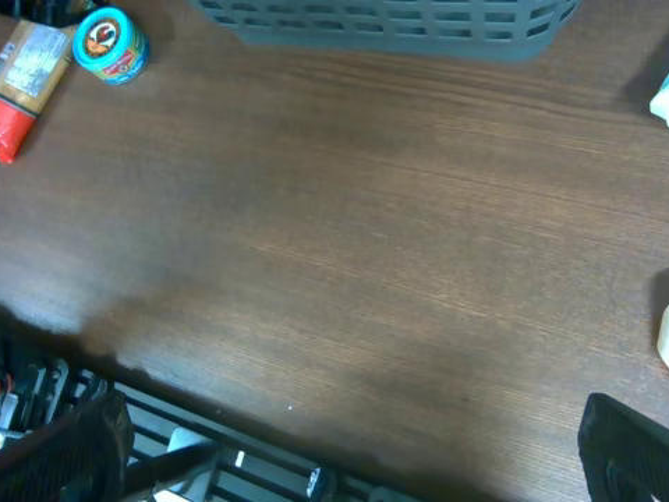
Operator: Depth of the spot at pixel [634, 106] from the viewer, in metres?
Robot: It's 0.348m away.
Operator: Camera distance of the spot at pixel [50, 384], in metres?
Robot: Roughly 0.440m.
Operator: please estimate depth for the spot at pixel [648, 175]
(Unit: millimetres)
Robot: Its depth is about 335mm.
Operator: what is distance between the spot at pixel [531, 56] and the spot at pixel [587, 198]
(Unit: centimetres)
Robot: They're about 12.7cm apart.
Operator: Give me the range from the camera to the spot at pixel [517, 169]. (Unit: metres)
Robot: 0.367m or so.
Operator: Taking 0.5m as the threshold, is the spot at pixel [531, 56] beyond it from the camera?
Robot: no
